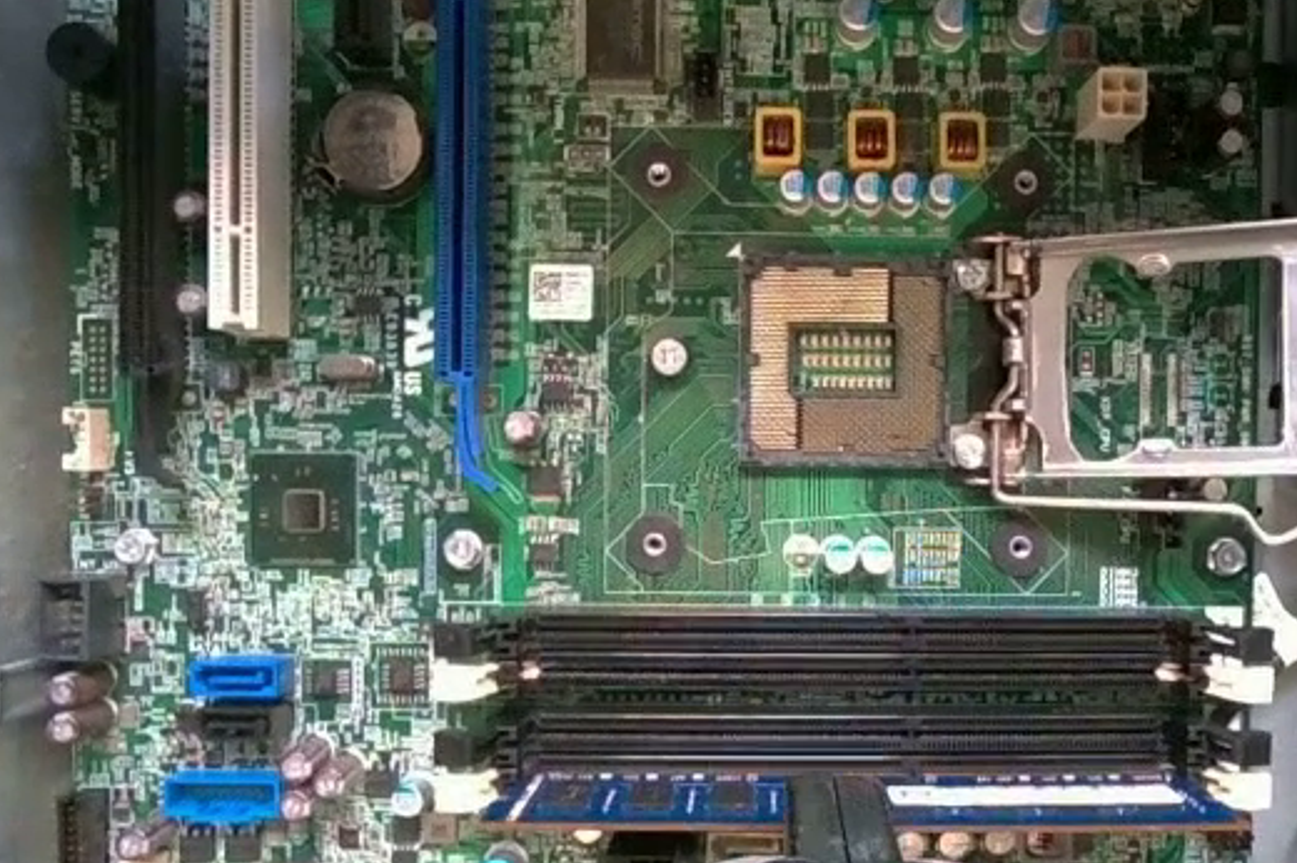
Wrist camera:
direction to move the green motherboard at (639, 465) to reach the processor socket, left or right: right
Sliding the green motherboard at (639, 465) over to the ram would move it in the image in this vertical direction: down.
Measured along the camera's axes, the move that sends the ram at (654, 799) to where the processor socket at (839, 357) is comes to 0.036 m right, 0.086 m up and 0.013 m forward.
